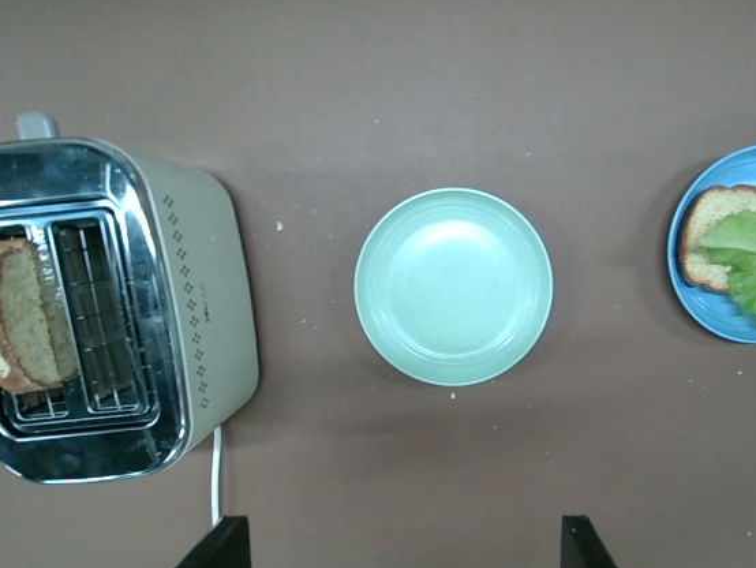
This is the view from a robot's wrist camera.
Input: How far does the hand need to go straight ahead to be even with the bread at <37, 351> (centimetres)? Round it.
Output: 20 centimetres ahead.
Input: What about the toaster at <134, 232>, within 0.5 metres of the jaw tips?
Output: Yes
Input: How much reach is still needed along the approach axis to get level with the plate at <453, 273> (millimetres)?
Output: I'd say 389 millimetres.
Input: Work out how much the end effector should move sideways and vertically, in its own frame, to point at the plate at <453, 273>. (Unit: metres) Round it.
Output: Shift 0.02 metres to the right and 0.08 metres up.
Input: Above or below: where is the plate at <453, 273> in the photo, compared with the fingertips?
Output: The plate at <453, 273> appears above the fingertips in the photo.
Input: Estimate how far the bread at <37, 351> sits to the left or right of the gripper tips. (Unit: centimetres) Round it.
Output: 27 centimetres to the left, roughly.
